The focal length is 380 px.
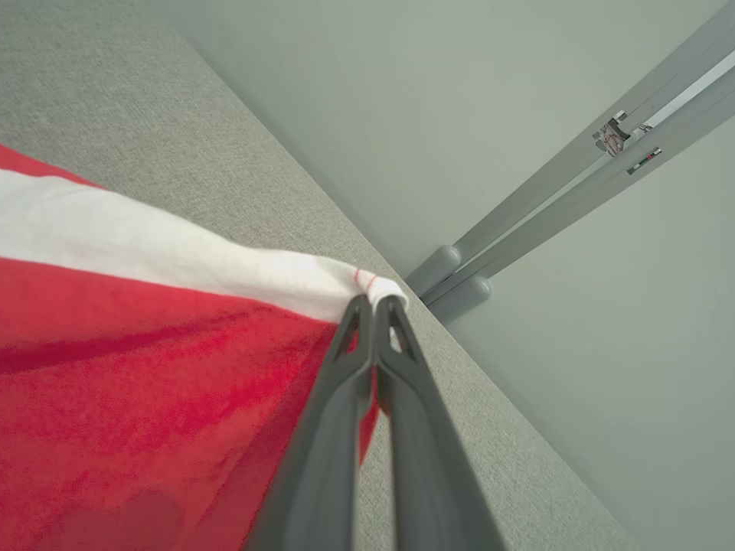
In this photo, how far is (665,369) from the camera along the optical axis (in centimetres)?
48.8

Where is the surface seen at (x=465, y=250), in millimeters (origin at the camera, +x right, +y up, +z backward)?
(147, 37, -573)

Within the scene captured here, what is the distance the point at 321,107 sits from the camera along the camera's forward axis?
0.583 meters

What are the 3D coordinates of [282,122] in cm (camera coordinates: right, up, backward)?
(-14.4, 26.2, -63.8)

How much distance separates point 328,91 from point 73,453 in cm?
54.3

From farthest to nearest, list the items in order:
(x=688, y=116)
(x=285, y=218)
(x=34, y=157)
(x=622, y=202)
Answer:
(x=622, y=202)
(x=688, y=116)
(x=285, y=218)
(x=34, y=157)

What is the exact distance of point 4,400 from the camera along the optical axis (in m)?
0.158

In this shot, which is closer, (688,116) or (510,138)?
(688,116)

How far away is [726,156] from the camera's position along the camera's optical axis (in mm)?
355

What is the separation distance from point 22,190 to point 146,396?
12.3cm

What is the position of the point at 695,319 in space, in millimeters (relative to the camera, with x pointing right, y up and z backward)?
(386, -52, -440)

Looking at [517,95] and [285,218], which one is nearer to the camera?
[285,218]

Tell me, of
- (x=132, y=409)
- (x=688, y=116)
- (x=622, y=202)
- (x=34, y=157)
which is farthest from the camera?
(x=622, y=202)

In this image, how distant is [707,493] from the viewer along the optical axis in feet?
1.762

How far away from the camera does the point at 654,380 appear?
50.4cm

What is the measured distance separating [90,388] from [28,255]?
2.86 inches

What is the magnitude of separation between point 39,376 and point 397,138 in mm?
484

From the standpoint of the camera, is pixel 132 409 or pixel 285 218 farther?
pixel 285 218

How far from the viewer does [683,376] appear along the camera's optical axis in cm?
48.0

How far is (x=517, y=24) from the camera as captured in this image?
39.7 cm

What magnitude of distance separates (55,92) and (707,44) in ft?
1.714

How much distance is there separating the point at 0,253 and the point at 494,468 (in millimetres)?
320

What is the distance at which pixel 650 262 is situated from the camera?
43.9 cm
